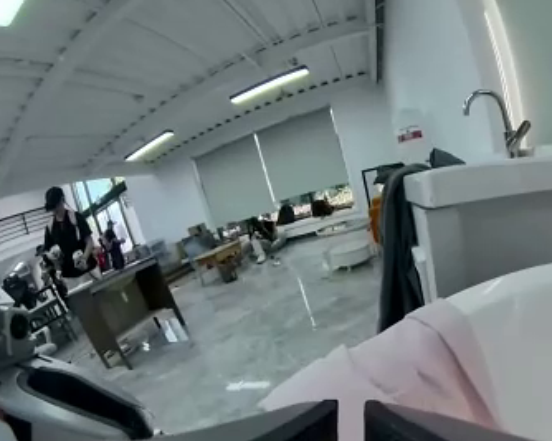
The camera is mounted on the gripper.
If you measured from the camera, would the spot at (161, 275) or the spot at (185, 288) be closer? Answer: spot at (161, 275)
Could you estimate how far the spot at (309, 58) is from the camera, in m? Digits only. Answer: 3.59
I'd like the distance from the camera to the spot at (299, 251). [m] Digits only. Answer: 4.01
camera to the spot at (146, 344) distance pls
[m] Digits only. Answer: 2.26
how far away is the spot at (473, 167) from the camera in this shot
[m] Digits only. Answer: 0.25
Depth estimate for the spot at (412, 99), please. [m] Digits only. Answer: 2.14
